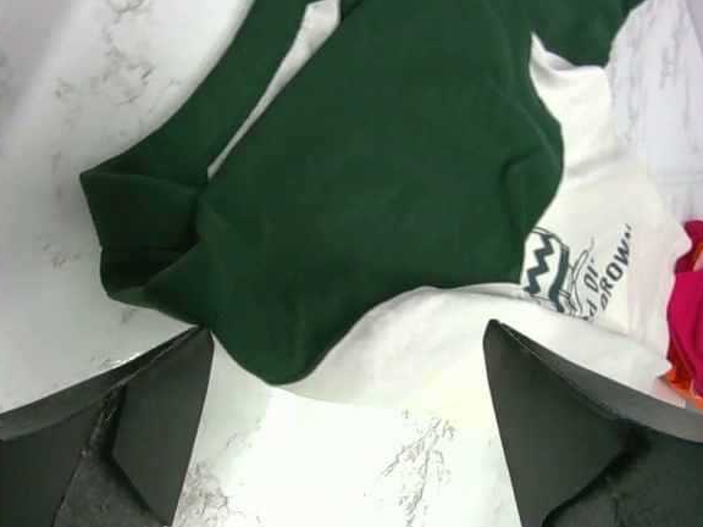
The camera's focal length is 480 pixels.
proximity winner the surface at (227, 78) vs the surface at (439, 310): the surface at (227, 78)
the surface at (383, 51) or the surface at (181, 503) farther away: the surface at (383, 51)
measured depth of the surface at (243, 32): 20.4 cm
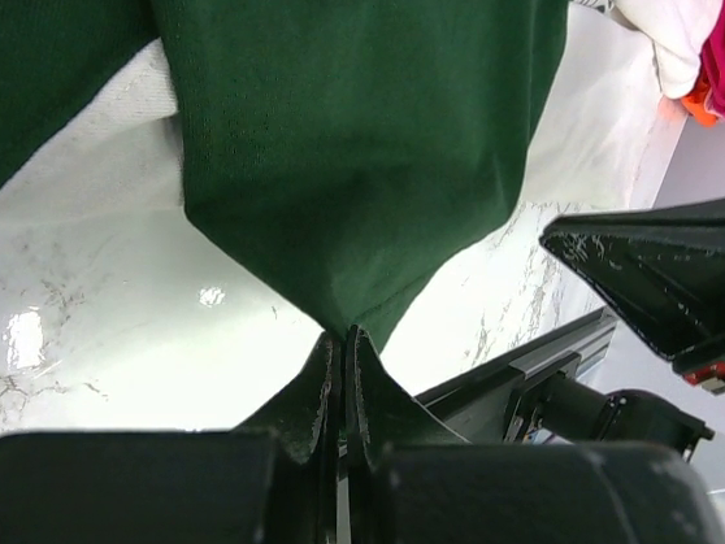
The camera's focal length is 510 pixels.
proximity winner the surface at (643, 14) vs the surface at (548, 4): the surface at (548, 4)
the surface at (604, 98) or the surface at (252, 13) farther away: the surface at (604, 98)
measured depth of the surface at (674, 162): 73.0 cm
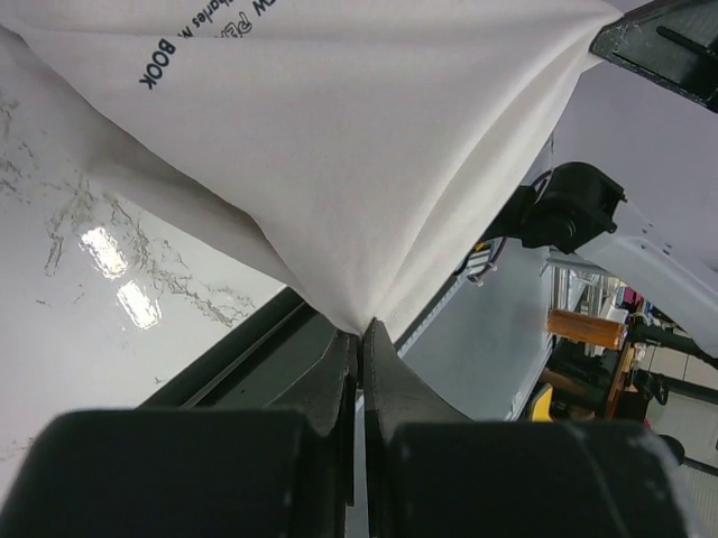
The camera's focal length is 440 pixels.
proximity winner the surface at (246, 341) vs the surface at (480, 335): the surface at (246, 341)
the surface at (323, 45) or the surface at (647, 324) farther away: the surface at (647, 324)
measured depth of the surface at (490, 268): 61.5 cm
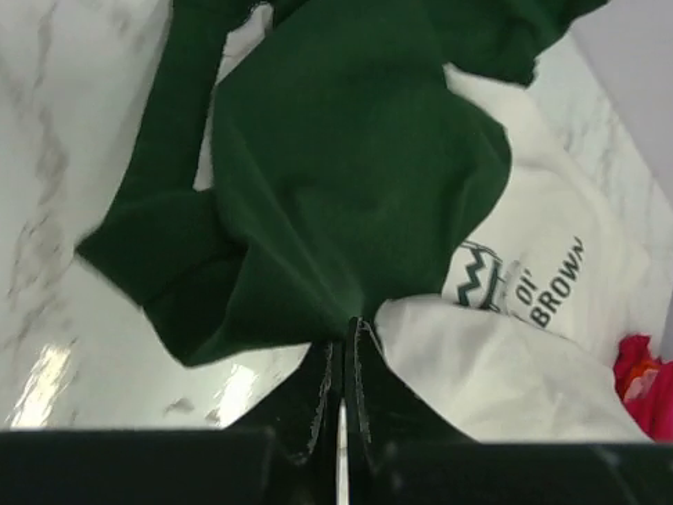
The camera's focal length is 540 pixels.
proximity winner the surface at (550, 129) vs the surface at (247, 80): the surface at (247, 80)
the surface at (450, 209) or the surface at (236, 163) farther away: the surface at (450, 209)
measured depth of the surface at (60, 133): 21.5 cm
